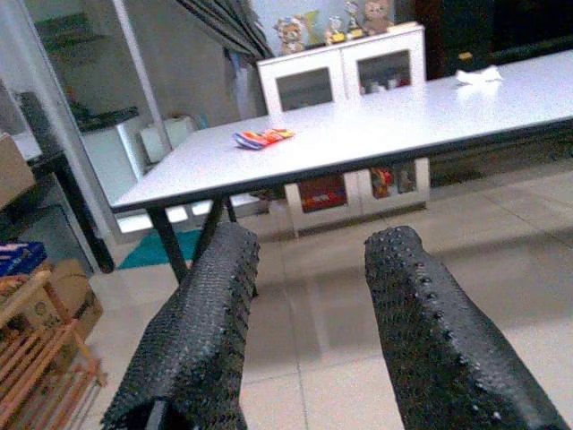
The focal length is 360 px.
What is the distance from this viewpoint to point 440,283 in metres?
0.07

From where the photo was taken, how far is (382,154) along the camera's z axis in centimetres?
61.7

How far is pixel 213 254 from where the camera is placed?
82mm

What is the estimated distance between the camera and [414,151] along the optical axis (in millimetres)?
619

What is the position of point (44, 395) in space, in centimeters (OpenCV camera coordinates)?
(-74.0, 56.7, 110.8)

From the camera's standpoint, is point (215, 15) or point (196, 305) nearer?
point (196, 305)

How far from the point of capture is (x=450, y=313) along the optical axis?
0.06 m

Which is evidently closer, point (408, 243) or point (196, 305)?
point (196, 305)

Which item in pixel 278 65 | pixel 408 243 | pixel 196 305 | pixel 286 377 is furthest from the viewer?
pixel 278 65

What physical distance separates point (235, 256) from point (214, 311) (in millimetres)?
20

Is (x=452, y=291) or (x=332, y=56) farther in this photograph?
(x=332, y=56)

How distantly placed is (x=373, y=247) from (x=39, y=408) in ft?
4.42

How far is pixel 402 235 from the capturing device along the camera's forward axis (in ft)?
0.30

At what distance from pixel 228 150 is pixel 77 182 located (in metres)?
1.16

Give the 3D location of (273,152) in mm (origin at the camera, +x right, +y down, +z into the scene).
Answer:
(-24, -126, 776)

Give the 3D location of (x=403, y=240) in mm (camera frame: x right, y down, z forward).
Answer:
(30, 7, 90)

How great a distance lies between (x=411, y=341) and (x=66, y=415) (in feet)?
4.28

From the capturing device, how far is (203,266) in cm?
7.7

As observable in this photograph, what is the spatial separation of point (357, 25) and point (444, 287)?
1868 millimetres

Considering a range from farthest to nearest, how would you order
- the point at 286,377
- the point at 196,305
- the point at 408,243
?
the point at 286,377 → the point at 408,243 → the point at 196,305

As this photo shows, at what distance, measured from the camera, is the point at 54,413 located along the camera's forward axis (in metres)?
1.06

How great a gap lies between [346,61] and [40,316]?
145.7 cm

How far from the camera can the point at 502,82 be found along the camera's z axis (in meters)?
0.91
